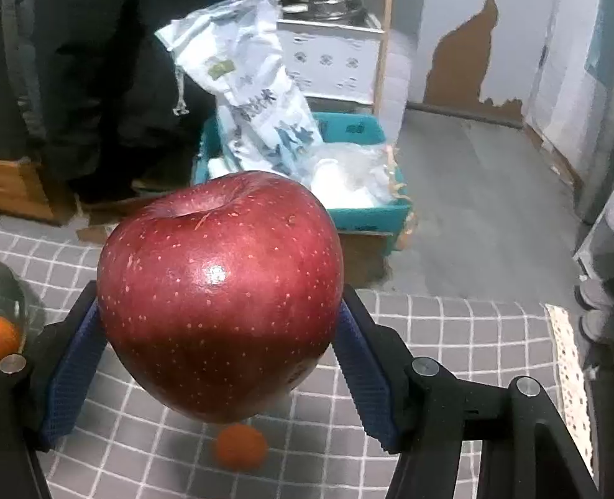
Pixel [425, 130] lies at roughly 153 centimetres from the camera.
As far as I can tell, pixel [475, 107] is 163 centimetres from the camera.
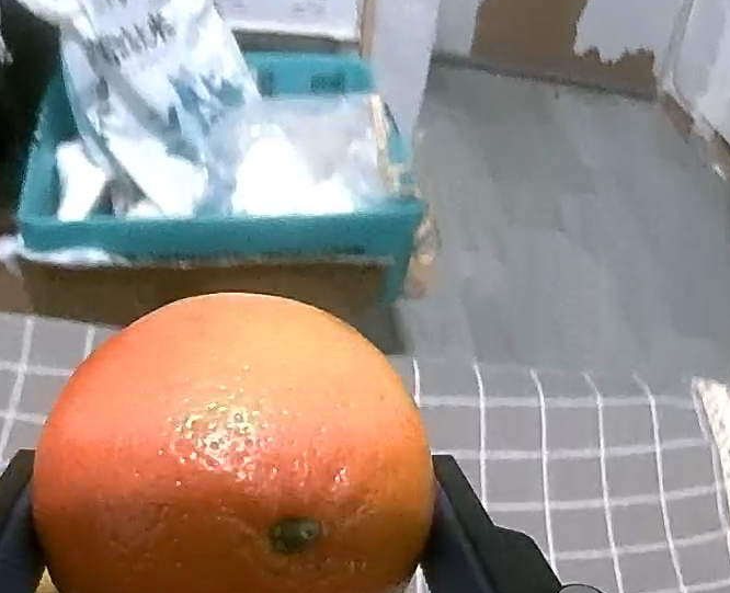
Pixel [365, 127] lies at roughly 54 centimetres from the camera.
As far as I can tell, pixel [542, 66] is 171 centimetres from the camera.
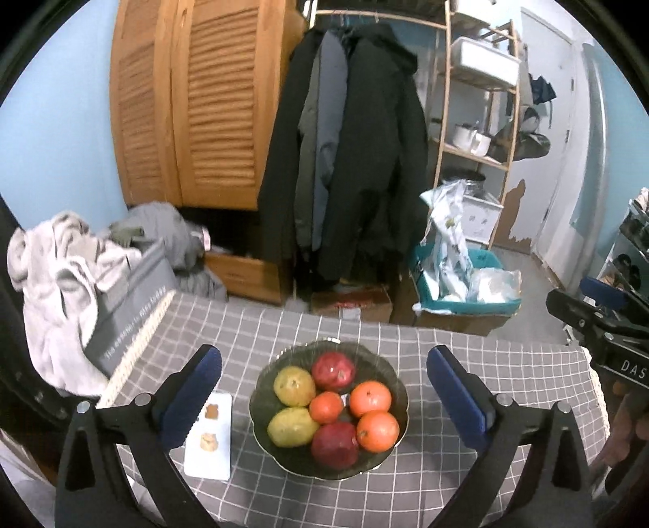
Pixel [377, 358] lies at roughly 40 centimetres from the camera.
As far as I can tell, pixel [155, 401] is 6 centimetres from the camera.
